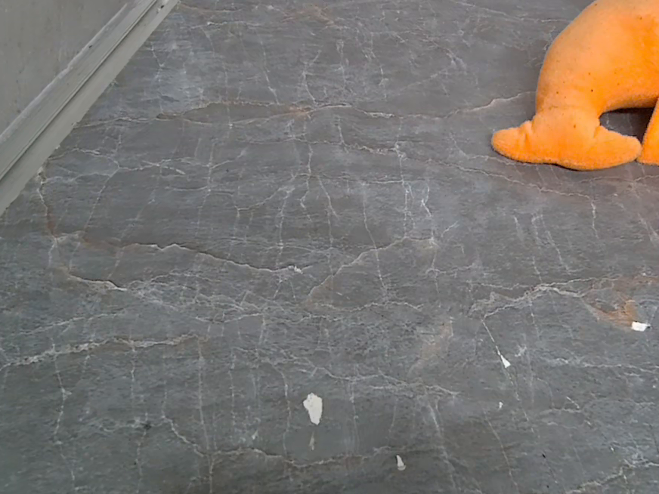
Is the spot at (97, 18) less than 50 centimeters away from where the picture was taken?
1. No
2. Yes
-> 2
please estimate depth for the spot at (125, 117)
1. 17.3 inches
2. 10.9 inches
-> 2
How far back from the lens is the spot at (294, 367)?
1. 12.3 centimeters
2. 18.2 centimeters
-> 2
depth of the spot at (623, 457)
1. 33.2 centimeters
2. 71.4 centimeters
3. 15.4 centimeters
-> 3
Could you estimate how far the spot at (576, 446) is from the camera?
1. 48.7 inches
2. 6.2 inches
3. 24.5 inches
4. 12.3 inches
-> 2
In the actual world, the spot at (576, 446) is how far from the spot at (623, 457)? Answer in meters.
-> 0.016 meters
